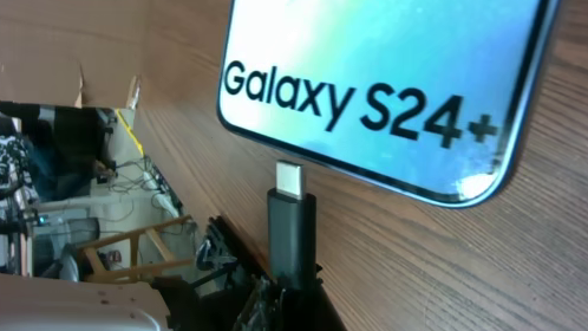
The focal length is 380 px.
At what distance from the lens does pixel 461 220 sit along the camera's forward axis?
1.014 ft

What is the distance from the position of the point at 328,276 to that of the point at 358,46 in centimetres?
37.8

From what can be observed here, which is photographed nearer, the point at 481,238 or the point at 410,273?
the point at 481,238

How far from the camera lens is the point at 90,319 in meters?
0.303

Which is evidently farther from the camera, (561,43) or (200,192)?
(200,192)

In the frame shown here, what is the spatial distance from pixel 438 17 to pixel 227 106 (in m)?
0.057

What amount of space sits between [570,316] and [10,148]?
124.57 inches

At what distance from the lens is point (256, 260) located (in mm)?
519

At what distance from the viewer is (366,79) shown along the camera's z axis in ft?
0.240

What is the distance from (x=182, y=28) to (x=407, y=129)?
66.8 centimetres

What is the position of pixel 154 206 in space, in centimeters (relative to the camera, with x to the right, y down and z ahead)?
(-93.0, 27.0, 256.7)

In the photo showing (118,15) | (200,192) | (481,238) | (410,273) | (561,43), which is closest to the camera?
(561,43)

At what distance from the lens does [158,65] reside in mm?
735

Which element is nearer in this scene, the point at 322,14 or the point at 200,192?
the point at 322,14

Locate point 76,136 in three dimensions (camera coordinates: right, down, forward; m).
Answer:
(-1.640, -0.219, 2.894)

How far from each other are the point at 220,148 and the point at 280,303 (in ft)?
1.692

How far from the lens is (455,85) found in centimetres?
6.3

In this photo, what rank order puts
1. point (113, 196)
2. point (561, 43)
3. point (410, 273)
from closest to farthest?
point (561, 43), point (410, 273), point (113, 196)

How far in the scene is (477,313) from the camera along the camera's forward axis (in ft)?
0.991

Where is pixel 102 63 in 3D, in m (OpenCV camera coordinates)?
(-0.373, -0.199, 0.745)

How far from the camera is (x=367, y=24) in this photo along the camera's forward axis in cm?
7.3

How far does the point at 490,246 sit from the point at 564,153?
0.284 ft

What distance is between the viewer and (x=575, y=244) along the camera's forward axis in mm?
251
